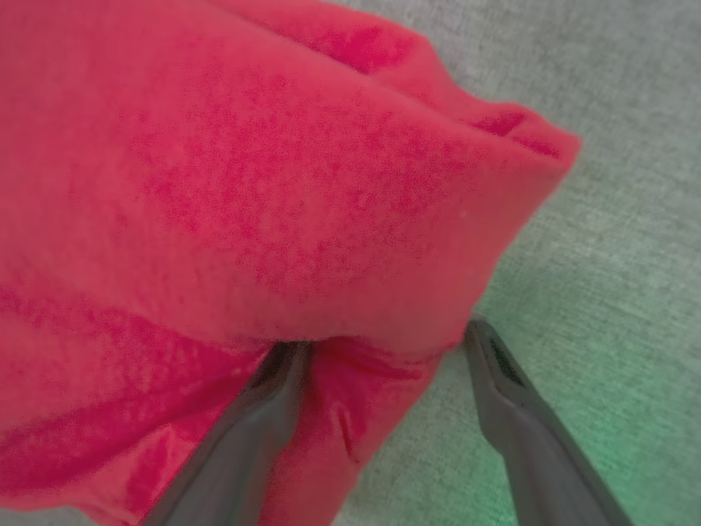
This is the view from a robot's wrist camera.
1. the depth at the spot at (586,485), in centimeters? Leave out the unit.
5.7
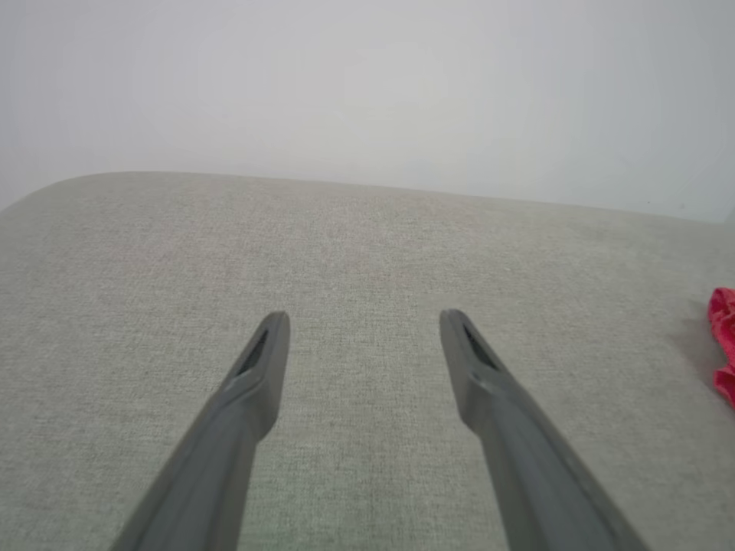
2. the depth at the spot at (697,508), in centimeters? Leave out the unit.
16.9
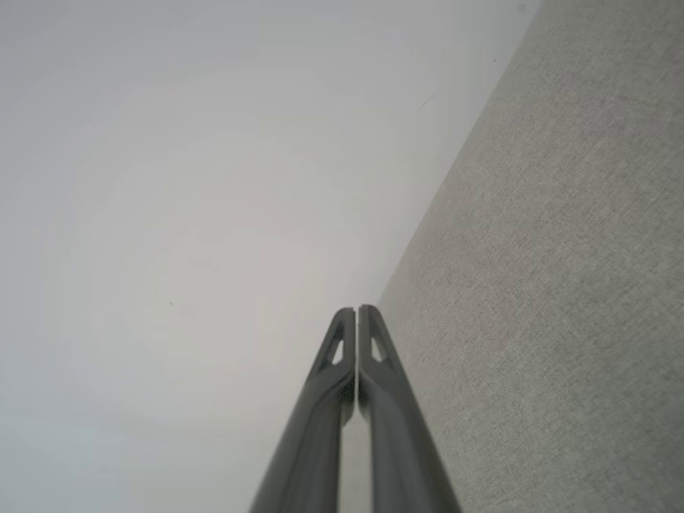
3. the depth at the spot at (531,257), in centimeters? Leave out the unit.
20.8
